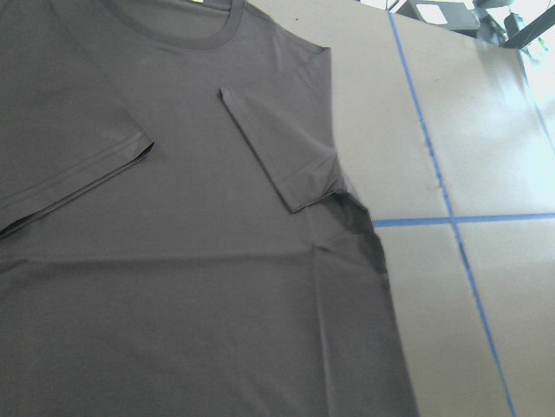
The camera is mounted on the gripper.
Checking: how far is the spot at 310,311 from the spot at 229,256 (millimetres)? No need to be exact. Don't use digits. One hundred ten millimetres
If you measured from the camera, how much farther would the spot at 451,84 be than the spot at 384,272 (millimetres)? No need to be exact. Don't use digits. Two hundred forty millimetres
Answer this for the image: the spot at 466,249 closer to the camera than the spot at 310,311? No
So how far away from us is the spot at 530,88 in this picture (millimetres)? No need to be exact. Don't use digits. Nine hundred ten millimetres
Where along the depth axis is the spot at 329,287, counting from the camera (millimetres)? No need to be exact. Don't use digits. Four hundred sixty-seven millimetres
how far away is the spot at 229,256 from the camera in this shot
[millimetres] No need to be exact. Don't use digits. Four hundred twenty-two millimetres
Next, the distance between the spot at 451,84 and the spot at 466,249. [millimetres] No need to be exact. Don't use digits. Three hundred thirty millimetres
